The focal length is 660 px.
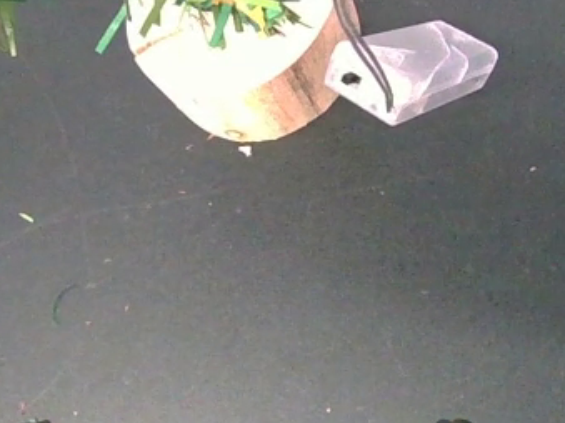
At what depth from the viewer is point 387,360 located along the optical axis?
264mm

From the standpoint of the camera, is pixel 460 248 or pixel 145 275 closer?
pixel 460 248

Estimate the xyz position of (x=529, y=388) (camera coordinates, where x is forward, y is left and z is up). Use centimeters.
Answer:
(24.8, -9.1, -6.6)

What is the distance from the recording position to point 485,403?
0.250m

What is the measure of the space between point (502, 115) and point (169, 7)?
14.6 cm

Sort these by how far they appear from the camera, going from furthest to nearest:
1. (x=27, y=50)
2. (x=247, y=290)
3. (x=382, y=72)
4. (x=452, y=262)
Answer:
1. (x=27, y=50)
2. (x=247, y=290)
3. (x=452, y=262)
4. (x=382, y=72)

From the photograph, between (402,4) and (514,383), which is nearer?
(514,383)

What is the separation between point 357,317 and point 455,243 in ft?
0.162

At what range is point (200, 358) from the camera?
11.28 inches

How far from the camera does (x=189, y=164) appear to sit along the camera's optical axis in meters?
0.315

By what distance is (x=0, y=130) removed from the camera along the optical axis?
356 mm

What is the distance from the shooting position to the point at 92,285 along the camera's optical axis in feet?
1.022

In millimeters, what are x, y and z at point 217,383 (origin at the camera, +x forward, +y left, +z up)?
(281, 29, -75)

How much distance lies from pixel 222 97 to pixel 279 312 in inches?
3.71

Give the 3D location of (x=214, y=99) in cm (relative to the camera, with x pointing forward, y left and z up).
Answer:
(26.8, 2.8, 4.6)

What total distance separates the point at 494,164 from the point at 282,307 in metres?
0.105

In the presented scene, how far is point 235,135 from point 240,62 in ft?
0.160

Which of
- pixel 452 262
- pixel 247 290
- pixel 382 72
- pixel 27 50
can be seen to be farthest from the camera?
pixel 27 50

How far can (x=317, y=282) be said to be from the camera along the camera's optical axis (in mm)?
281

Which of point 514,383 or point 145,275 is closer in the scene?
point 514,383

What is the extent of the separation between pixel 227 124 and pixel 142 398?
0.130 m

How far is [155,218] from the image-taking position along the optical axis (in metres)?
0.312

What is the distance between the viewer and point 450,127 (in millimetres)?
283
